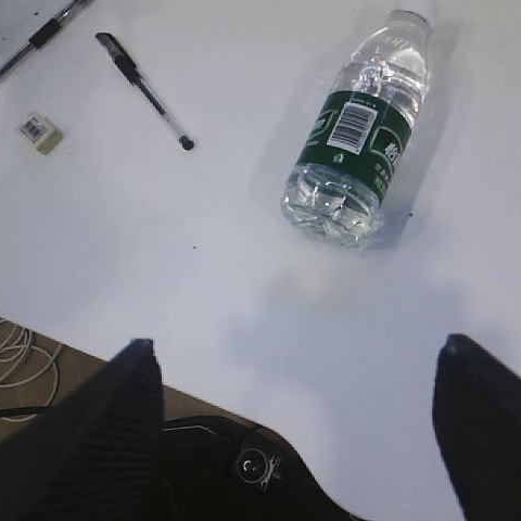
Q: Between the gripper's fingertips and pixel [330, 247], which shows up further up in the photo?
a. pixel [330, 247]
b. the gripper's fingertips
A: a
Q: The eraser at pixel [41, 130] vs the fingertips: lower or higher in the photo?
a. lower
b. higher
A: b
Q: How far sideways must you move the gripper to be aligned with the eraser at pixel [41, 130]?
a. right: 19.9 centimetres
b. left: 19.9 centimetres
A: b
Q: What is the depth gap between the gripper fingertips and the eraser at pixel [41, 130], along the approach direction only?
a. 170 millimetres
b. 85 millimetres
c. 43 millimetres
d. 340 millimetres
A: d
